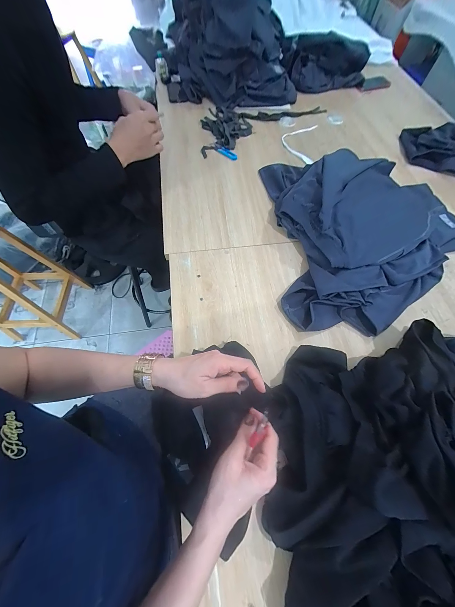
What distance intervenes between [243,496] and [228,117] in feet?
3.649

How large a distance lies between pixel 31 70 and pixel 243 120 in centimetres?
62.8

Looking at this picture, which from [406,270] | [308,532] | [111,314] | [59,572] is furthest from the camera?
[111,314]

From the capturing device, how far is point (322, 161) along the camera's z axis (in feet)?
2.062

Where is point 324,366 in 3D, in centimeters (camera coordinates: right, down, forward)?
(19.1, 12.4, 46.2)

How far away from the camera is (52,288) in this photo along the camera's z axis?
1.411 meters

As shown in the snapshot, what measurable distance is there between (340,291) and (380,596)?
0.455 m

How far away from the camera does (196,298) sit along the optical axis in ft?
1.845

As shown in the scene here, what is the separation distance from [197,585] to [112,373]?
236 millimetres

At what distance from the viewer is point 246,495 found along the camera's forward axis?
25.1cm

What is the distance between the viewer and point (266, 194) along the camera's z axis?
0.739 m

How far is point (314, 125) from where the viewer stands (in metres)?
0.880

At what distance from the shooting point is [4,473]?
167 mm

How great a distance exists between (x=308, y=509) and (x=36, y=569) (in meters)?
0.332

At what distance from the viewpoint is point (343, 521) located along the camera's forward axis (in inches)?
12.52

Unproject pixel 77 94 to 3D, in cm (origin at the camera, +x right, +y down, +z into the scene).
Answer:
(-41.8, -58.2, 66.8)

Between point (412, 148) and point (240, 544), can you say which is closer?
point (240, 544)

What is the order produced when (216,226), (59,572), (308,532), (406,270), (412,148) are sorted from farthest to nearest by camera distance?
(412,148) > (216,226) > (406,270) > (308,532) > (59,572)

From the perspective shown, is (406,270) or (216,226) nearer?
(406,270)

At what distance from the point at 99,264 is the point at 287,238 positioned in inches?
48.60

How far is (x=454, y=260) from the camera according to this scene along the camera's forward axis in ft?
2.041

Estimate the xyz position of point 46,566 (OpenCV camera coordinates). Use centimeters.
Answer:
(-12.5, 18.1, 16.0)

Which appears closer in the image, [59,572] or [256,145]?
[59,572]
